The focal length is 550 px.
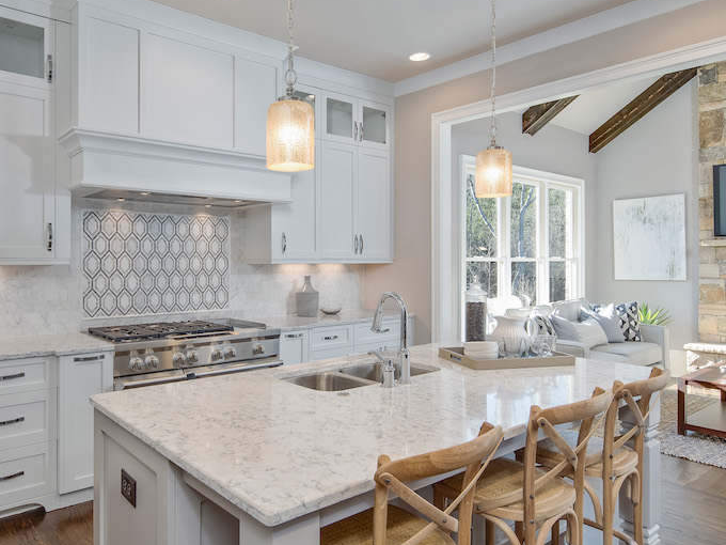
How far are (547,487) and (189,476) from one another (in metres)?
1.23

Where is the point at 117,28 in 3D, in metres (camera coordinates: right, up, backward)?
(-1.38, 1.37, -2.97)

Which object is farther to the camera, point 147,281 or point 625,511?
point 147,281

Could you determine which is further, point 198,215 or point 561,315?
point 561,315

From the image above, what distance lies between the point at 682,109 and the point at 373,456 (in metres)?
7.06

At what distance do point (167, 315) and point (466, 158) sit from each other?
10.8 feet

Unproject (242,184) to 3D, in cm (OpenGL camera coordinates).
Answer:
(-80, 58, -358)

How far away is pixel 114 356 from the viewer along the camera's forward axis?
2865 millimetres

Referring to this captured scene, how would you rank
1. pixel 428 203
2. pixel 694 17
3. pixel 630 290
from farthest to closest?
pixel 630 290 > pixel 428 203 > pixel 694 17

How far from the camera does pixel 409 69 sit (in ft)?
14.7

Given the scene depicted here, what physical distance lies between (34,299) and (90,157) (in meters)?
0.95

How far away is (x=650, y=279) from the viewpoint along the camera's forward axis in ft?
23.7

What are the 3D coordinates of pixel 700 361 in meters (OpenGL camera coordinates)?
(3.55, -0.95, -6.41)

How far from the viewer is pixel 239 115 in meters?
3.53

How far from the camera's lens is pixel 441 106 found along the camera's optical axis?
14.7ft

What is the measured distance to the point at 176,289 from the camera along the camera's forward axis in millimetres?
3760

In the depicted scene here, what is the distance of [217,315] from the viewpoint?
13.1 ft

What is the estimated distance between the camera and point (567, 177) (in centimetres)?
725

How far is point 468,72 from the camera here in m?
4.32

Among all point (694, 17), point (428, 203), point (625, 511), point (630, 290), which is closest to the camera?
point (625, 511)

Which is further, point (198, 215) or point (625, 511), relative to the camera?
point (198, 215)

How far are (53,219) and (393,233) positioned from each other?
2.77 m

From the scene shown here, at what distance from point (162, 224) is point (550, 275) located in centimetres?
509
